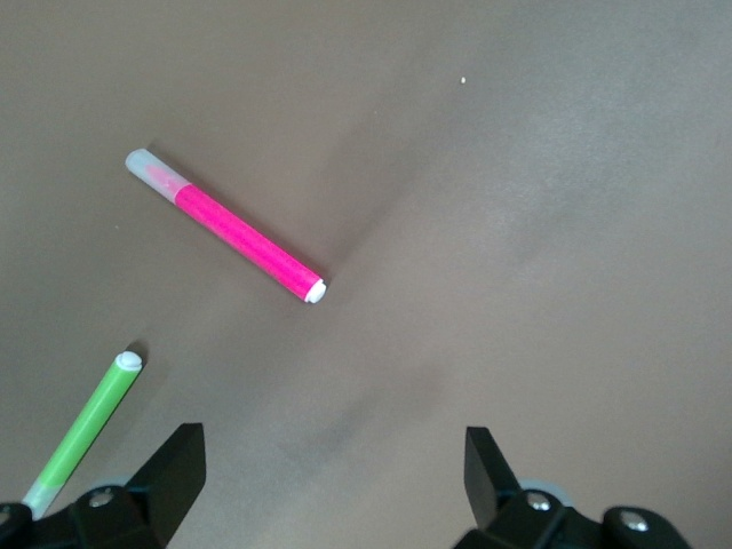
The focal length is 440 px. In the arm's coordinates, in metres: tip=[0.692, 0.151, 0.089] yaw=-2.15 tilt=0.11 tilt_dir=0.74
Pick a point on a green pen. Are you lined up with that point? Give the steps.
Green pen: pixel (87, 428)
Going straight down, the gripper lands at: (365, 366)
Error right in the picture ~ -0.170 m
Error up in the picture ~ -0.040 m
Picture right, in the arm's axes = (cos(yaw), sin(yaw)) = (cos(-2.15), sin(-2.15)) = (-0.547, -0.837)
Picture up, in the arm's axes = (-sin(yaw), cos(yaw)) = (0.837, -0.547)
Move = error right * picture right + error up * picture up = -0.170 * (-0.547, -0.837) + (-0.040) * (0.837, -0.547) = (0.060, 0.164) m
New position = tip + move = (0.692, 0.151) + (0.060, 0.164) = (0.752, 0.315) m
Length of the move = sqrt(0.060**2 + 0.164**2) = 0.175 m
Lined up (within 0.02 m)? 0.175 >= 0.02, so no
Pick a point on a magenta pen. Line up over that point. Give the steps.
Magenta pen: pixel (230, 230)
Going straight down, the gripper lands at: (365, 366)
Error right in the picture ~ -0.073 m
Error up in the picture ~ 0.078 m
Picture right, in the arm's axes = (cos(yaw), sin(yaw)) = (cos(-2.15), sin(-2.15)) = (-0.547, -0.837)
Picture up, in the arm's axes = (-sin(yaw), cos(yaw)) = (0.837, -0.547)
Move = error right * picture right + error up * picture up = -0.073 * (-0.547, -0.837) + 0.078 * (0.837, -0.547) = (0.105, 0.018) m
New position = tip + move = (0.692, 0.151) + (0.105, 0.018) = (0.797, 0.169) m
Length of the move = sqrt(0.105**2 + 0.018**2) = 0.107 m
Lined up before the move (within 0.02 m)? 0.107 >= 0.02, so no
